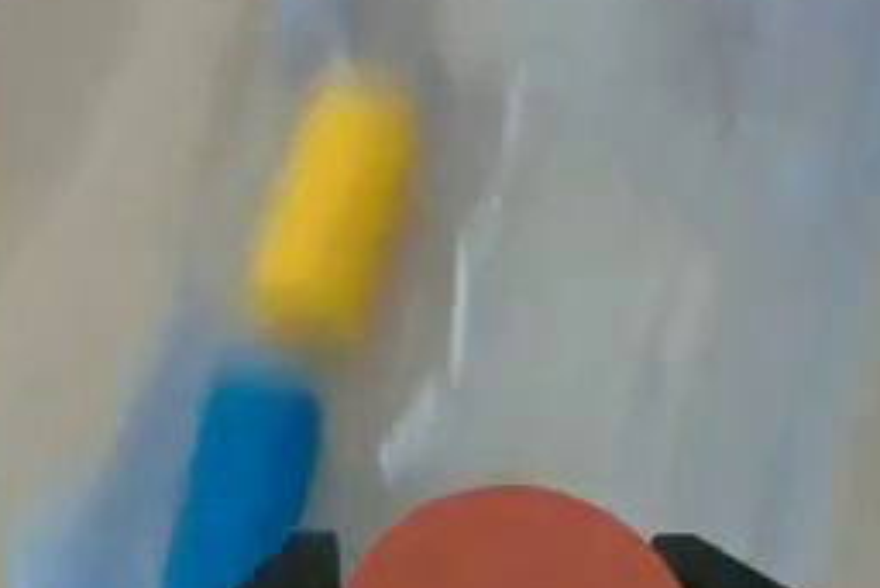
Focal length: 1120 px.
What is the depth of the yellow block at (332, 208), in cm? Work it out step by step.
Actual span ≈ 3.2 cm
Opposite edges: (277, 188), (397, 232)
Apparent span = √((397 - 277)² + (232 - 188)²) = 128 px
Distance = focal length · actual span / apparent span = 1120 · 3.2 / 128 = 28.0 cm
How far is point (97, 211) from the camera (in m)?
0.303
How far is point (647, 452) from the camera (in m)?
0.278
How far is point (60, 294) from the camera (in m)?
0.296
